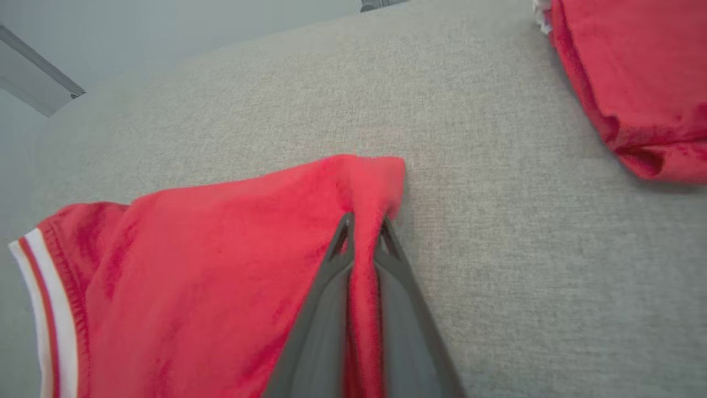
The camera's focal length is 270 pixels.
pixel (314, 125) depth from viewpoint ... 19 centimetres.
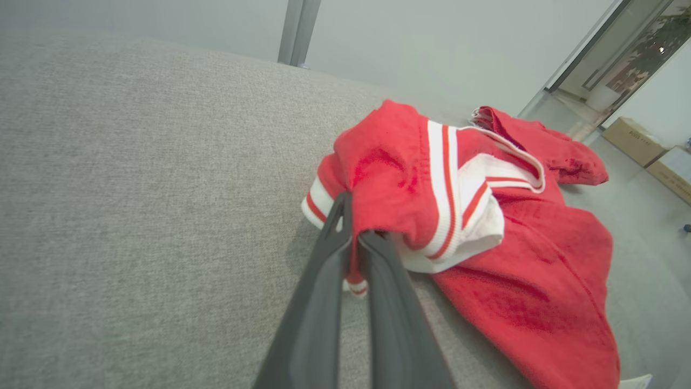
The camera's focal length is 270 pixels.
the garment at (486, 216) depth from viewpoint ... 14 centimetres.
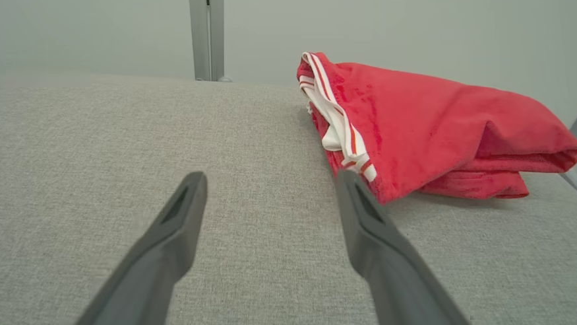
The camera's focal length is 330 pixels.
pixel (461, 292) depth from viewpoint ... 22 centimetres.
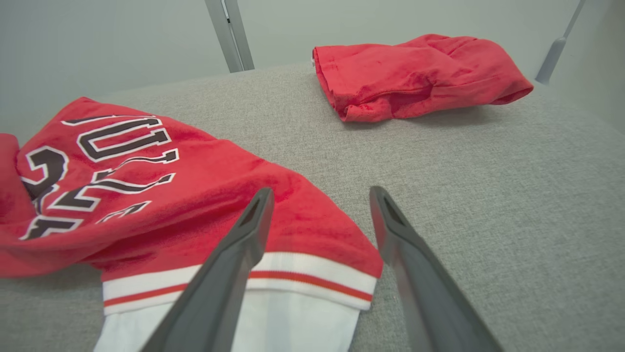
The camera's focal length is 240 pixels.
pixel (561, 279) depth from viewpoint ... 12 centimetres.
